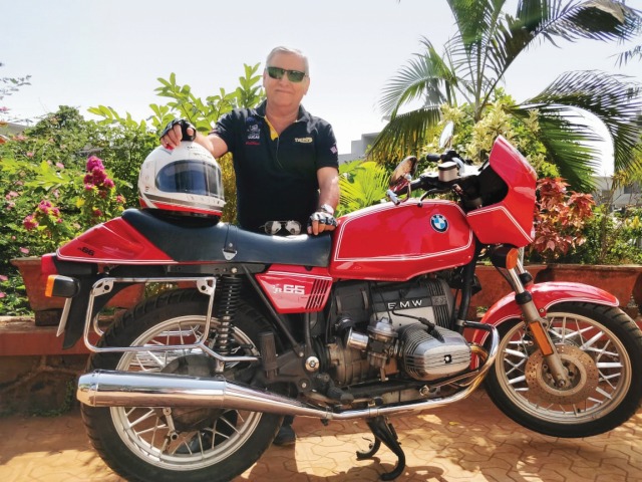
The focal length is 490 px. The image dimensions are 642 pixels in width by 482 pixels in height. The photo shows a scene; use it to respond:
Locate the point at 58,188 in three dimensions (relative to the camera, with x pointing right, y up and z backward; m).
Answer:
(-2.43, 0.49, -4.54)

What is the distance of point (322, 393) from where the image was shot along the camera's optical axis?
2.28 meters

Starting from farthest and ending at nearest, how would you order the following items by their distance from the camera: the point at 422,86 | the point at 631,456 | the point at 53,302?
the point at 422,86 → the point at 53,302 → the point at 631,456

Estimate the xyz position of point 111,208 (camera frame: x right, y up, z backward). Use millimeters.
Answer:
(-1772, 276, -4156)

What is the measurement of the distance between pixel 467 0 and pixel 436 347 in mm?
7024

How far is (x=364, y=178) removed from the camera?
15.7ft

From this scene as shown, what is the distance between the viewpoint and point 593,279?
4168 millimetres

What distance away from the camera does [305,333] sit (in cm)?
229

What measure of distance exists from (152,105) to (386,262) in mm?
3385

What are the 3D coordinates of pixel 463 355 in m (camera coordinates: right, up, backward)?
(0.67, -0.54, -2.29)

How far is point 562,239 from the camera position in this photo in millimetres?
4379

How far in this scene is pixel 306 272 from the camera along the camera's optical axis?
2254 millimetres

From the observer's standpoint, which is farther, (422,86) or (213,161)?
(422,86)

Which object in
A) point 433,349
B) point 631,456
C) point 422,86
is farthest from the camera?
point 422,86

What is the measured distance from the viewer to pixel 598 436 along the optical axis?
310cm

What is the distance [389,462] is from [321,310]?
104cm

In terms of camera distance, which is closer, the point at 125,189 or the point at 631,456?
the point at 631,456

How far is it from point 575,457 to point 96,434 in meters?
2.53

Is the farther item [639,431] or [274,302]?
[639,431]

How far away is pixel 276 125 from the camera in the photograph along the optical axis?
3.04 m

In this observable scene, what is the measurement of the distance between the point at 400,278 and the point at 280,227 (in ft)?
2.77

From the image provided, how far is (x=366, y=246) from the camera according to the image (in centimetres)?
231

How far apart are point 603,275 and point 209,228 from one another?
11.6 feet
